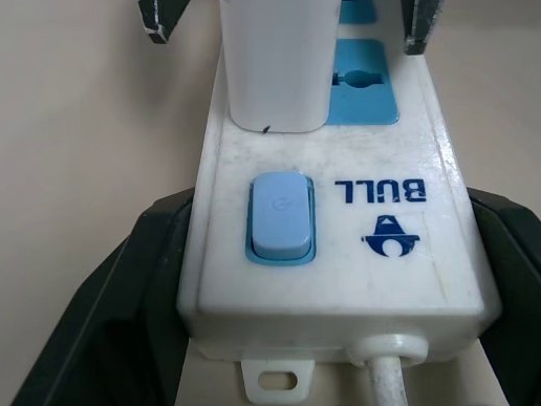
Planning a pinch grasp on the switch: how wide is it in mm? 11 mm
What's the range from the camera to the switch in mm? 75 mm
